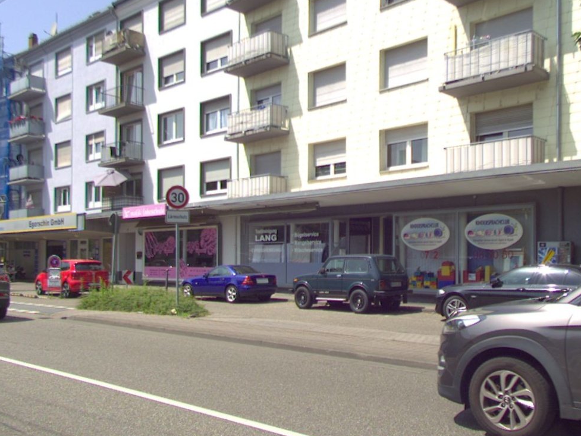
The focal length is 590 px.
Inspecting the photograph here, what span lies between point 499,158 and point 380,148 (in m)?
5.31

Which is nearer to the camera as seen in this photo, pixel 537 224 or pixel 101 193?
pixel 537 224

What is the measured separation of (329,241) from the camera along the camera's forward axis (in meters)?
27.6

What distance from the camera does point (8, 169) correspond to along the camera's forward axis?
1647 inches

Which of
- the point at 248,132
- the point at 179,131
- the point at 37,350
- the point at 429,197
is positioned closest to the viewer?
the point at 37,350

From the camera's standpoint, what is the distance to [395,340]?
10876mm

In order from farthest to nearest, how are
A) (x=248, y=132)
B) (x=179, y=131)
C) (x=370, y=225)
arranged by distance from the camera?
1. (x=179, y=131)
2. (x=248, y=132)
3. (x=370, y=225)

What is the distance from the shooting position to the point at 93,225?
107 feet

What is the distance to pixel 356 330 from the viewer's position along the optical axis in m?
13.0

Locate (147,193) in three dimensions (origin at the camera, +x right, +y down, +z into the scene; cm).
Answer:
(-753, -122, 3185)

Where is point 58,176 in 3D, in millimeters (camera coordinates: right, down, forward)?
(-14728, -2534, 38844)

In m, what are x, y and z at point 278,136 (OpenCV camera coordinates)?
(-0.45, -3.22, 24.39)

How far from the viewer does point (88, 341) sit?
11287mm

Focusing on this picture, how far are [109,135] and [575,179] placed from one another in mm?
26662

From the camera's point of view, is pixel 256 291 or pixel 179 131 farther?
pixel 179 131

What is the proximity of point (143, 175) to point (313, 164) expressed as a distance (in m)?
12.1

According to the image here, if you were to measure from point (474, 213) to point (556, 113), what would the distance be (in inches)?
151

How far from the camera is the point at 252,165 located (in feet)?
86.1

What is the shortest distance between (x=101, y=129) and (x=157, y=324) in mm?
24400

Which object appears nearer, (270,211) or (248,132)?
(270,211)

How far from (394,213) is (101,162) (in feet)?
69.7

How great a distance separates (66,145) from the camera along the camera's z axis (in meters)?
38.5

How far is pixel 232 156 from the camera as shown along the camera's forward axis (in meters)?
27.3
